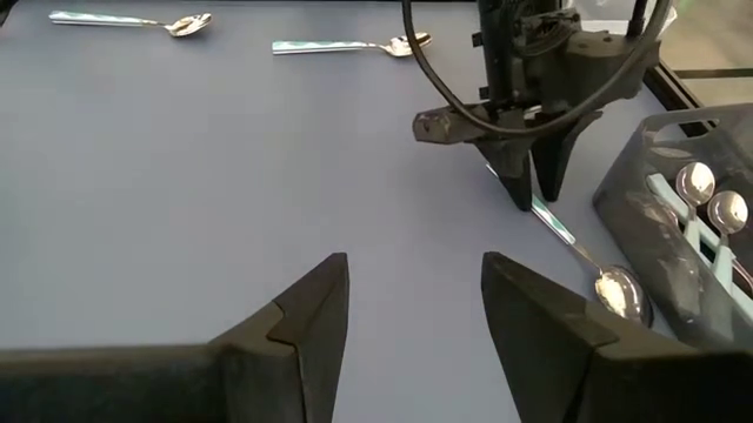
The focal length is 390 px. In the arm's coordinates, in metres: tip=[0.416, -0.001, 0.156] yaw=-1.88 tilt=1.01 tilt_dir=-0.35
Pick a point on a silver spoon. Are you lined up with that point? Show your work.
Silver spoon: at (620, 294)
Spot straight below the gripper: (377, 401)
Gap right in the picture ≈ 0.181 m
Gap up in the picture ≈ 0.073 m
Picture right, in the arm's axes = (cos(yaw), sin(yaw)) = (cos(-1.88), sin(-1.88)) = (-0.304, -0.953)
Picture up, in the arm's axes = (-sin(yaw), cos(yaw)) = (0.953, -0.304)
Move = gap right * picture right + gap up * picture up = 0.181 * (-0.304, -0.953) + 0.073 * (0.953, -0.304) = (0.015, -0.195) m
Goal = tip + move = (0.416, -0.001) + (0.015, -0.195) = (0.431, -0.196) m
Distance to move = sqrt(0.015^2 + (-0.195)^2) = 0.196 m
Lined up (within 0.02 m)? 0.196 >= 0.02, so no
